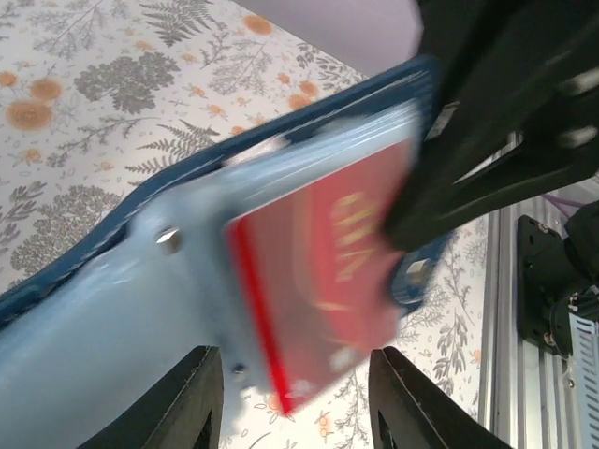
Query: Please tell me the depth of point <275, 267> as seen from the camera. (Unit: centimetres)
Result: approximately 9.9 cm
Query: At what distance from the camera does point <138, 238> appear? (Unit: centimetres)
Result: approximately 8.3 cm
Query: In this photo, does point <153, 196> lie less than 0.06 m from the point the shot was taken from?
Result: no
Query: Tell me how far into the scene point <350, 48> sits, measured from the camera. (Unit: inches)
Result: approximately 28.0 in
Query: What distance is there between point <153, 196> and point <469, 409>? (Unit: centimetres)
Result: approximately 43.0 cm
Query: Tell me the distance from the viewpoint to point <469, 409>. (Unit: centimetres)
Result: approximately 41.0 cm
